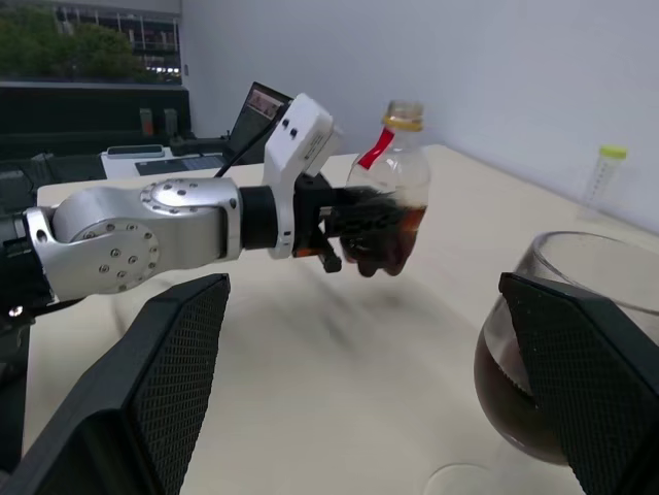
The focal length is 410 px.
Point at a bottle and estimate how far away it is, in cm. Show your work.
Position in the image: (394, 170)
Endpoints: (347, 185), (427, 193)
Size in the image = sqrt((427 - 347)**2 + (193 - 185)**2) = 80 px
Actual size ~ 6.8 cm
Distance = focal length * actual size / size in the image = 410 * 6.8 / 80 = 34.9 cm
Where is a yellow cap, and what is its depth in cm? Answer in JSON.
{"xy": [612, 152], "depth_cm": 58.6}
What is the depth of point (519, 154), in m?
0.782
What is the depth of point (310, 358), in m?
0.329
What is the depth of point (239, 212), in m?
0.282
